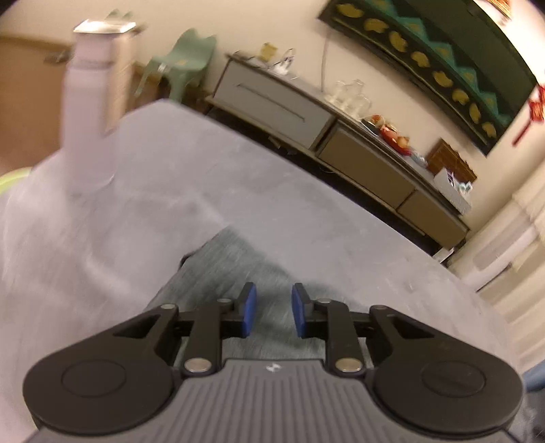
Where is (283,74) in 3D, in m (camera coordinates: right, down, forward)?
(0.049, -0.848, 1.186)

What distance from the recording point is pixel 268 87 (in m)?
1.150

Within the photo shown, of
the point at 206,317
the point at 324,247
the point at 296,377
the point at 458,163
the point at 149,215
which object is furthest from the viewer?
the point at 458,163

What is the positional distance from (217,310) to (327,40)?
1.646m

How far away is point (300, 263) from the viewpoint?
0.295 meters

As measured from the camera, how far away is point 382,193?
1.344 metres

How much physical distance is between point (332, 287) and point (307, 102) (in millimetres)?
1134

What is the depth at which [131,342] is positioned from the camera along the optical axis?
0.064 metres

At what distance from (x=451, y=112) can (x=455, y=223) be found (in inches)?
28.02

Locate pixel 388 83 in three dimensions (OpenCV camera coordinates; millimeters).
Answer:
(710, -931, 1280)

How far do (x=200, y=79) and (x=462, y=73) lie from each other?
1624 millimetres

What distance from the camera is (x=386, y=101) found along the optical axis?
4.453 feet

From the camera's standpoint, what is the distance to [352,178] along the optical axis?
1337mm

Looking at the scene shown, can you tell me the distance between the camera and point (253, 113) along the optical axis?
4.116 feet

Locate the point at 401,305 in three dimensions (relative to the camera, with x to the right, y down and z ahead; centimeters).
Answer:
(18.9, 10.8, 33.7)

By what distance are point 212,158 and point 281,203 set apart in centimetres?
12.0

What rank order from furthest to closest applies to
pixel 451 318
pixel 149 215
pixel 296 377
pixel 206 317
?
pixel 451 318, pixel 149 215, pixel 206 317, pixel 296 377

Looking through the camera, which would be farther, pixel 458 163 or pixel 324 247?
pixel 458 163

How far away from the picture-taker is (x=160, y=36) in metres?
1.260

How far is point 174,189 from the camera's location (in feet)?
0.907

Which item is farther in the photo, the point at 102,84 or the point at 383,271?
the point at 383,271

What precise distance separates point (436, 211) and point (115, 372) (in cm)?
163.3

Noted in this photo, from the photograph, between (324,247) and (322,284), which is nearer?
(322,284)
